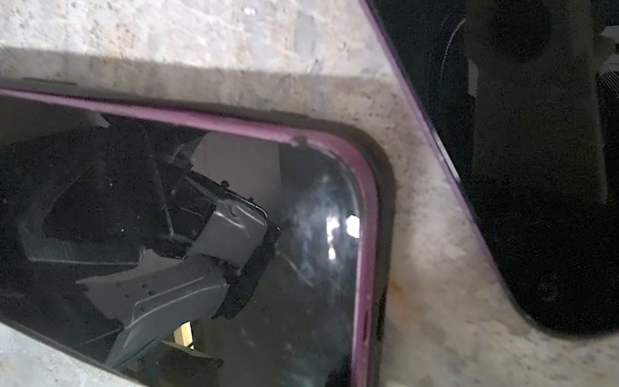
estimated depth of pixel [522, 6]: 6.9 cm
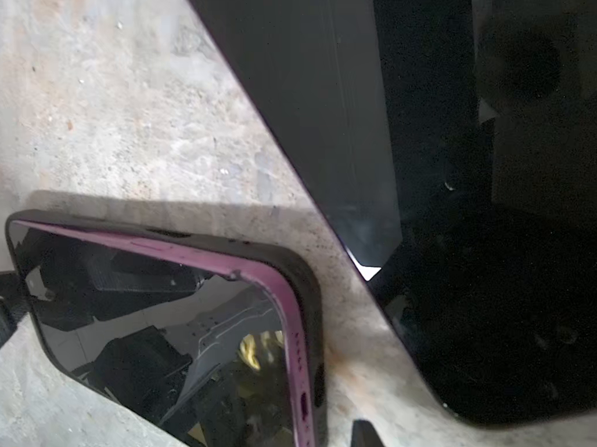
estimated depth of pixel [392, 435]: 11.0 cm
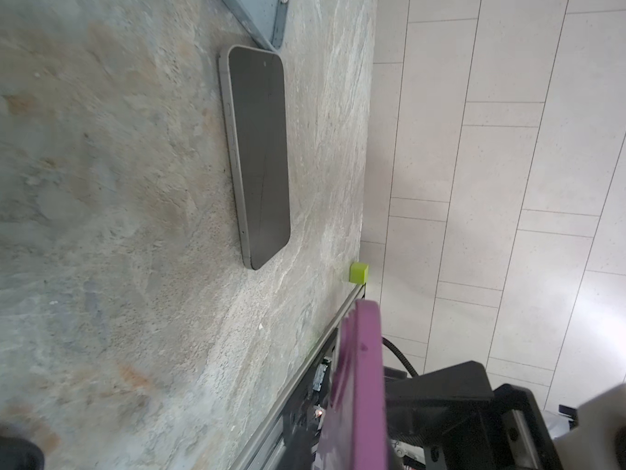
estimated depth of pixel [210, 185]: 21.0 cm
